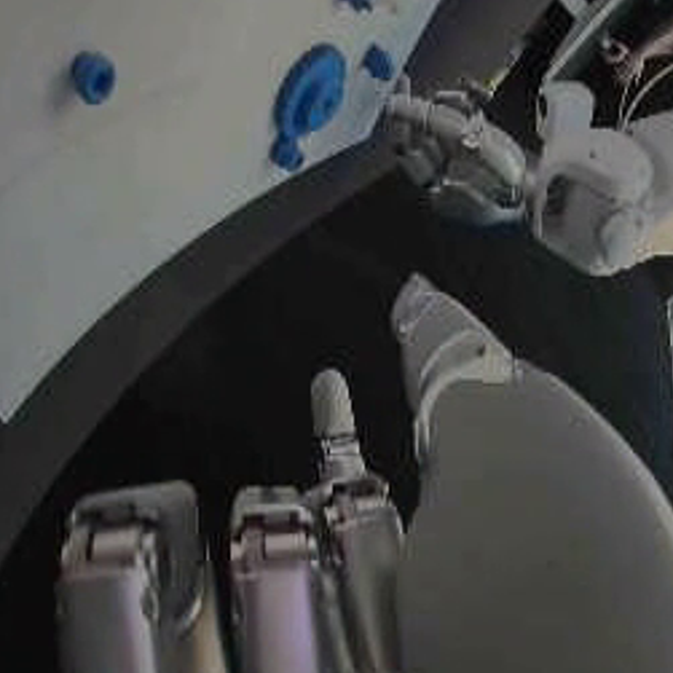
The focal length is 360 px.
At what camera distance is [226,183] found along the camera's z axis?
25.9 centimetres

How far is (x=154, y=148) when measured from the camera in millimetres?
179

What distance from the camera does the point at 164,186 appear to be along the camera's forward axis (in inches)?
8.08

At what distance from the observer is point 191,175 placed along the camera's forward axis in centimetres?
22.0

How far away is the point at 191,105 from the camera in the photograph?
0.182 metres

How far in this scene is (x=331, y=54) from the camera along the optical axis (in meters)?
0.232

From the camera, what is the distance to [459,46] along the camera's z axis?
0.418 metres

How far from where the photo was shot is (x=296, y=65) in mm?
227

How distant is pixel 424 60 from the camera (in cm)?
38.3
